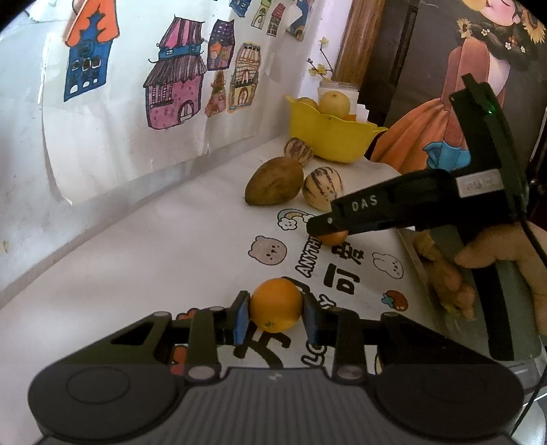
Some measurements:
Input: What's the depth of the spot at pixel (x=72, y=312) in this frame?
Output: Around 12cm.
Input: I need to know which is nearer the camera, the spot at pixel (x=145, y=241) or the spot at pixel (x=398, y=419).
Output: The spot at pixel (x=398, y=419).
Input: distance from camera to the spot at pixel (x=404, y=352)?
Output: Around 6cm.
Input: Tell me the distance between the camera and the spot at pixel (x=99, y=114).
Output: Around 14cm.
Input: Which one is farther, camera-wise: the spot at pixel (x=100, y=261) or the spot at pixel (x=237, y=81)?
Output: The spot at pixel (x=237, y=81).
